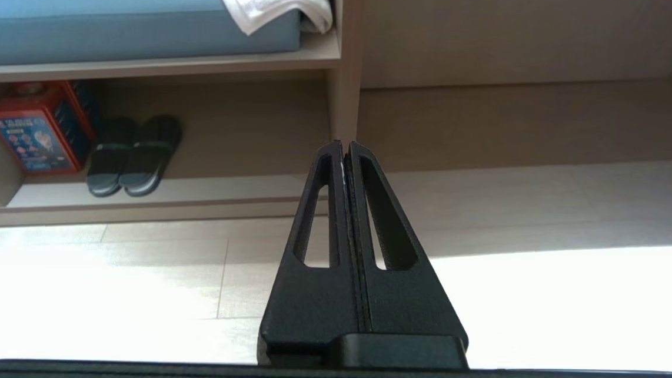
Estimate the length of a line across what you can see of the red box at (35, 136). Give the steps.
Real size ~ 17.0 cm
Opposite edges: (13, 153), (72, 110)
Apparent size = sqrt((72 - 13)**2 + (153 - 110)**2) = 73 px
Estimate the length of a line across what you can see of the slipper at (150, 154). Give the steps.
Real size ~ 10.0 cm
Opposite edges: (133, 146), (167, 163)
Apparent size = sqrt((167 - 133)**2 + (163 - 146)**2) = 38 px
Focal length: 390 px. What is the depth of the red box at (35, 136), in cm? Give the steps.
Distance from the camera = focal length * real size / apparent size = 390 * 17.0 / 73 = 90.8 cm
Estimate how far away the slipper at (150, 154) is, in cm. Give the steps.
Distance from the camera = focal length * real size / apparent size = 390 * 10.0 / 38 = 102.6 cm
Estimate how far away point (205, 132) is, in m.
1.063
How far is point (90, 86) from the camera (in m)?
1.051
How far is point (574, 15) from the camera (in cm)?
109.5
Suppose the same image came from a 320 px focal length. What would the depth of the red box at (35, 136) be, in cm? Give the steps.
Distance from the camera = focal length * real size / apparent size = 320 * 17.0 / 73 = 74.5 cm
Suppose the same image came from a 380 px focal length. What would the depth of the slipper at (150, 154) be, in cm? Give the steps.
Distance from the camera = focal length * real size / apparent size = 380 * 10.0 / 38 = 100.0 cm
